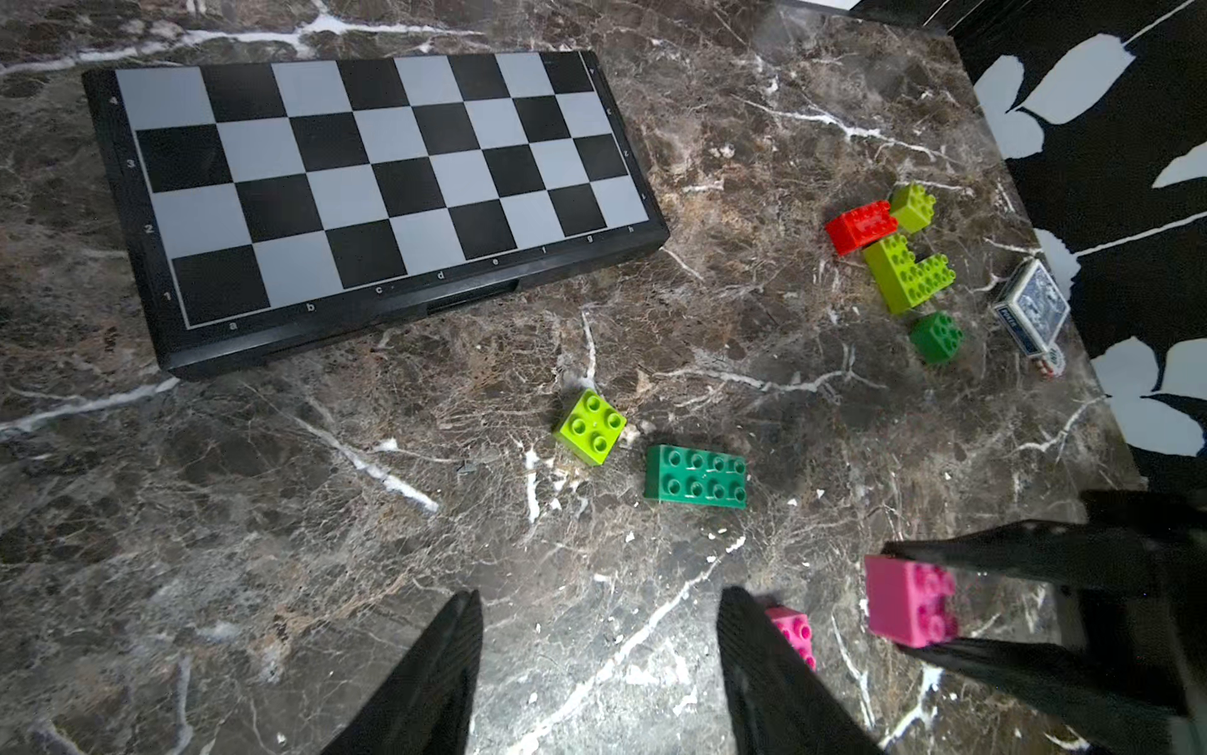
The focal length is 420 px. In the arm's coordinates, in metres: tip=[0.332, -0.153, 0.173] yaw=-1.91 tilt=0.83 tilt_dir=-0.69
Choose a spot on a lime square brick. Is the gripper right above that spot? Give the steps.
Lime square brick: pixel (588, 433)
Going straight down, the gripper lands at: (494, 545)
Gap right in the picture ≈ 0.048 m
Gap up in the picture ≈ 0.058 m
Picture right, in the arm's axes = (cos(yaw), sin(yaw)) = (cos(-1.91), sin(-1.91)) = (-0.333, -0.943)
Picture up, in the arm's axes = (-sin(yaw), cos(yaw)) = (0.943, -0.333)
Move = gap right × picture right + gap up × picture up = 0.048 × (-0.333, -0.943) + 0.058 × (0.943, -0.333) = (0.039, -0.065) m
Goal = tip + move = (0.332, -0.153) + (0.039, -0.065) = (0.371, -0.218) m
Distance to move = √(0.039² + (-0.065)²) = 0.076 m
Lined up (within 0.02 m)? 0.076 ≥ 0.02, so no
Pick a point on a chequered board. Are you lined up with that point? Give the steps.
Chequered board: pixel (333, 177)
Going straight down, the gripper lands at: (494, 545)
Gap right in the picture ≈ -0.100 m
Gap up in the picture ≈ 0.176 m
Picture right, in the arm's axes = (cos(yaw), sin(yaw)) = (cos(-1.91), sin(-1.91)) = (-0.333, -0.943)
Picture up, in the arm's axes = (-sin(yaw), cos(yaw)) = (0.943, -0.333)
Move = gap right × picture right + gap up × picture up = -0.100 × (-0.333, -0.943) + 0.176 × (0.943, -0.333) = (0.199, 0.036) m
Goal = tip + move = (0.332, -0.153) + (0.199, 0.036) = (0.531, -0.117) m
Distance to move = √(0.199² + 0.036²) = 0.202 m
Lined up (within 0.02 m)? 0.202 ≥ 0.02, so no
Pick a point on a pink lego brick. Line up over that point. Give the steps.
Pink lego brick: pixel (911, 588)
Going straight down, the gripper lands at: (494, 545)
Gap right in the picture ≈ 0.162 m
Gap up in the picture ≈ -0.013 m
Picture right, in the arm's axes = (cos(yaw), sin(yaw)) = (cos(-1.91), sin(-1.91)) = (-0.333, -0.943)
Picture up, in the arm's axes = (-sin(yaw), cos(yaw)) = (0.943, -0.333)
Move = gap right × picture right + gap up × picture up = 0.162 × (-0.333, -0.943) + (-0.013) × (0.943, -0.333) = (-0.066, -0.148) m
Goal = tip + move = (0.332, -0.153) + (-0.066, -0.148) = (0.266, -0.301) m
Distance to move = √((-0.066)² + (-0.148)²) = 0.162 m
Already lined up (within 0.02 m)? 0.162 ≥ 0.02, so no
